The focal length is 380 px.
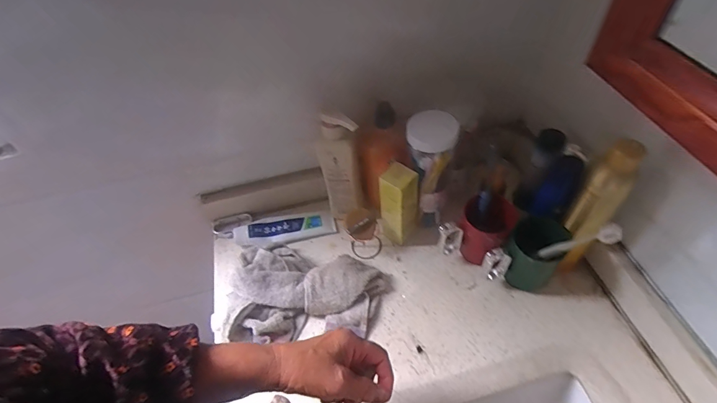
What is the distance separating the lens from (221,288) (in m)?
0.615

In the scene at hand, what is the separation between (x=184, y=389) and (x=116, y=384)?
5.1 cm

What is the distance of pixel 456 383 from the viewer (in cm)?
50.6

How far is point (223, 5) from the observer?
0.595 meters

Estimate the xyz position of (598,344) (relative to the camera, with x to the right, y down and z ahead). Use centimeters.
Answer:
(33.0, 19.6, 52.8)

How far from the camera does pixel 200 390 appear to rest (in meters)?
0.340

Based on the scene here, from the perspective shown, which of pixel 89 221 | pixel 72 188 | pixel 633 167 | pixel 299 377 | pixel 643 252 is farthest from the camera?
pixel 89 221

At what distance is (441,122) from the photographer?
1.712 feet

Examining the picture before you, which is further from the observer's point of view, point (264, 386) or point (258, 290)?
point (258, 290)

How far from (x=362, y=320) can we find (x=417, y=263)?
0.129 meters

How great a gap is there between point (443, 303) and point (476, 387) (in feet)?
0.391

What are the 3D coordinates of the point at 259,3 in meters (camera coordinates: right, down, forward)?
(-0.172, -0.344, 0.667)

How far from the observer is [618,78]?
323mm

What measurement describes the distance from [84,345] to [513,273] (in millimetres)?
498

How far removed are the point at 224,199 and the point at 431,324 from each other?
0.394 m

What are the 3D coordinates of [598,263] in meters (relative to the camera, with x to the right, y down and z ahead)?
(0.349, 0.090, 0.558)

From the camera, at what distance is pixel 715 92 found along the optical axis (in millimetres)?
257

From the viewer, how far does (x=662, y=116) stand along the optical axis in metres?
0.291

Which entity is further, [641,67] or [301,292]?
[301,292]

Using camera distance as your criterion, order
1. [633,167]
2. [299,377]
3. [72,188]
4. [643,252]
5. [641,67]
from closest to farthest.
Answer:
[641,67] → [299,377] → [633,167] → [643,252] → [72,188]

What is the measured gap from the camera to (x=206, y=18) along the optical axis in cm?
58.3

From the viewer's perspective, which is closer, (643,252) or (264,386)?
(264,386)

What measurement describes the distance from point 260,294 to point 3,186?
406 millimetres
